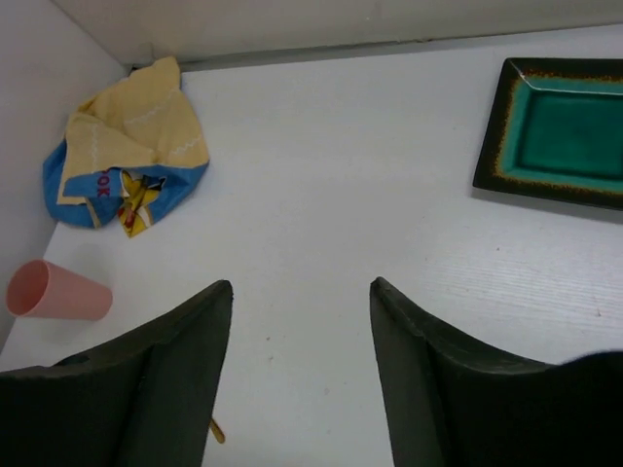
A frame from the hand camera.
[request] Is a rightward sweep from the image centre the one that risks meeting the pink cup?
[reply] no
[request] Suppose someone pokes the cloth near (130, 158) so it slides right in the picture; does it go toward the centre or away from the centre of the frame?
[reply] toward the centre
[request] Swinging the camera to the right, is the pink cup lost from view later or earlier than the middle of the current shot?
[reply] earlier
